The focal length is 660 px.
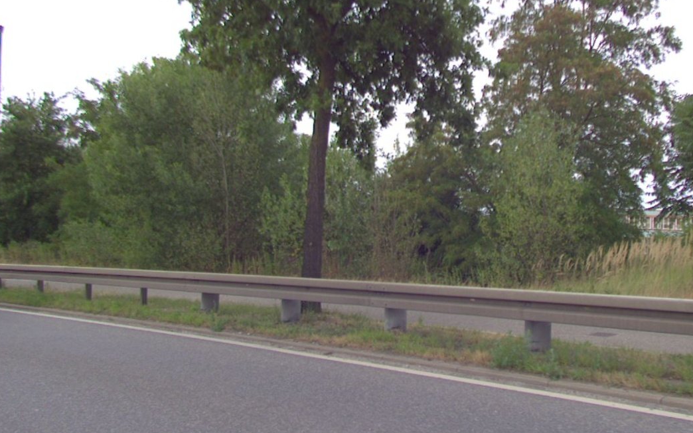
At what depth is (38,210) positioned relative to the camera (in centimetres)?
4118

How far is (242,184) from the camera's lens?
22.3 meters

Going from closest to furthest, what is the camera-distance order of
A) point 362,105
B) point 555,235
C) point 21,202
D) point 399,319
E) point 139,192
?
point 399,319 → point 362,105 → point 555,235 → point 139,192 → point 21,202

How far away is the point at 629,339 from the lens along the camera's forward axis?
5.69 m

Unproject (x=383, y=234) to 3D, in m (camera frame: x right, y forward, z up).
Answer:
(1.02, 17.94, -0.46)

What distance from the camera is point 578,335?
19.9ft

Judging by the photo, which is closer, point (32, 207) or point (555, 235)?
point (555, 235)

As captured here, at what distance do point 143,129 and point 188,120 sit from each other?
4.93ft

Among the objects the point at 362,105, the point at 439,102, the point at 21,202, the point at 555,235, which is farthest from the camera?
the point at 21,202

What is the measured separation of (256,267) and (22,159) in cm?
2655

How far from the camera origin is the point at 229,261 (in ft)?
65.2

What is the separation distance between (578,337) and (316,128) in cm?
481

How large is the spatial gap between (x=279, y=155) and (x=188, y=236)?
12.5ft

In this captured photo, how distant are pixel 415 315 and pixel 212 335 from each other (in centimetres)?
344

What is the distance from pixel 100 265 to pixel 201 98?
27.2ft

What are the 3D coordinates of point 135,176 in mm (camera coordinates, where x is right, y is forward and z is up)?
(-6289, 20734, 1173)

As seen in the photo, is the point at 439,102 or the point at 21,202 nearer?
the point at 439,102

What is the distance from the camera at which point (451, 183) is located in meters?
22.2

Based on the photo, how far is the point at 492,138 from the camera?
2680cm

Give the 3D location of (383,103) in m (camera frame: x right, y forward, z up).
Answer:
(0.61, 10.58, 1.76)

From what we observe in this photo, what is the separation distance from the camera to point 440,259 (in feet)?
68.3

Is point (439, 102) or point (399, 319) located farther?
point (439, 102)

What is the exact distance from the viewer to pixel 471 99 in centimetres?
980
